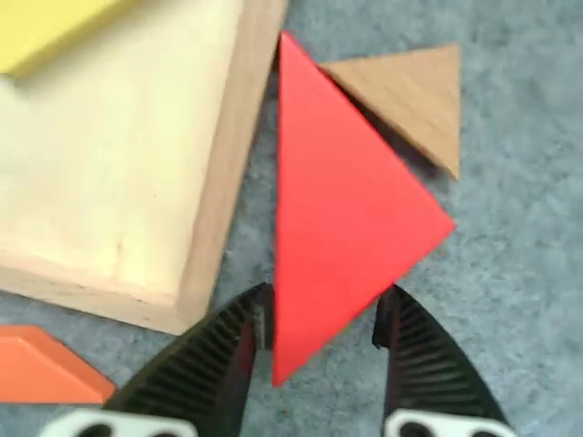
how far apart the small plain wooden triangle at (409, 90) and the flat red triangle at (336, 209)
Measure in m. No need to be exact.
0.03 meters.
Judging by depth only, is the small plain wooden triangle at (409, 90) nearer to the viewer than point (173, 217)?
Yes.
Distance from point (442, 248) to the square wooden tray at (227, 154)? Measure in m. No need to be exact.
0.07 meters.
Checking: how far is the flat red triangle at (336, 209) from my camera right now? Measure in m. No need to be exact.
0.11 meters.
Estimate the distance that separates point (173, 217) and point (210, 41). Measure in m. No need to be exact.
0.05 meters.
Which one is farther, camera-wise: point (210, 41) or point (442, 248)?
Point (442, 248).
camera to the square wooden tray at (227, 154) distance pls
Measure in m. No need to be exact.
0.11 meters.
